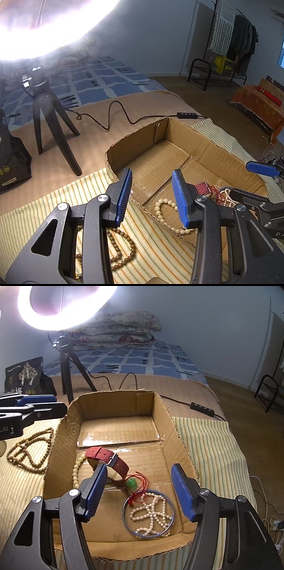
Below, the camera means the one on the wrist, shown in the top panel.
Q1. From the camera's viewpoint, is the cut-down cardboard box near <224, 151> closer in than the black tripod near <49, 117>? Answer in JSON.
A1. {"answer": false}

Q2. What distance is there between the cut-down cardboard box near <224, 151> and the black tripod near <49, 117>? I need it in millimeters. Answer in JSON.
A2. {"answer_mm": 313}

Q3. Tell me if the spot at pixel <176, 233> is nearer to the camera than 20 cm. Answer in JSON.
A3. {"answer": true}

